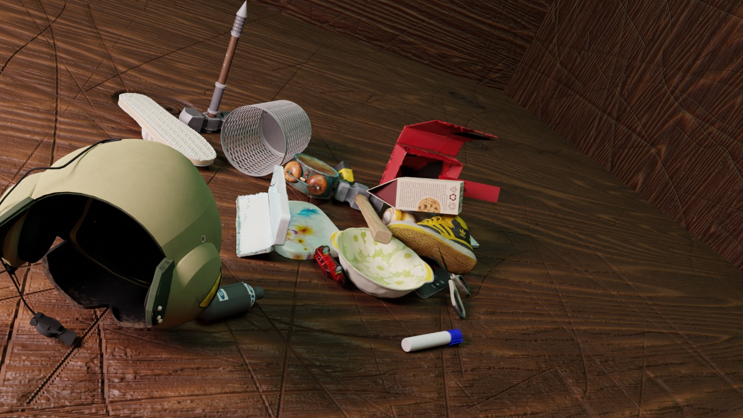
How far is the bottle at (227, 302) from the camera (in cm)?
80.7
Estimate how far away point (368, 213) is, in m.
1.12
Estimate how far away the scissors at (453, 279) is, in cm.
110.3
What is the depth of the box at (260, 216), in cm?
100.6
